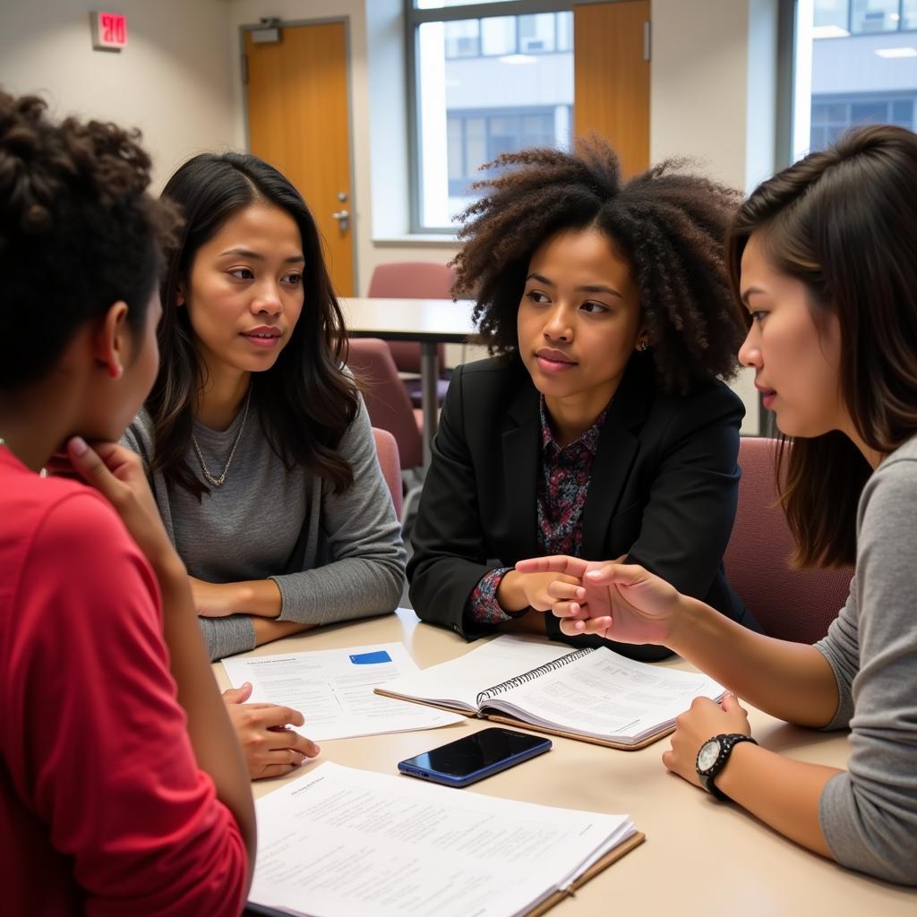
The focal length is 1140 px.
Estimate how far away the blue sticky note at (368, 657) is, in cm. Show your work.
Edges: (350, 660), (390, 655)
True span parallel to the image plane ≈ 6.0 cm
Span in pixels = √((390 - 350)² + (660 - 655)²) = 40 px
Distance = focal length × true span / span in pixels = 1140 × 6.0 / 40 = 171.0 cm
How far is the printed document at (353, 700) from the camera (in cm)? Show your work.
Edges: (223, 661), (464, 718)
True span parallel to the image plane ≈ 34.0 cm
Span in pixels = √((464 - 223)² + (718 - 661)²) = 248 px
Distance = focal length × true span / span in pixels = 1140 × 34.0 / 248 = 156.3 cm
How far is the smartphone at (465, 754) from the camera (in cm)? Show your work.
Edges: (397, 767), (551, 743)
True span parallel to the image plane ≈ 18.0 cm
Span in pixels = √((551 - 397)² + (767 - 743)²) = 156 px
Distance = focal length × true span / span in pixels = 1140 × 18.0 / 156 = 131.5 cm
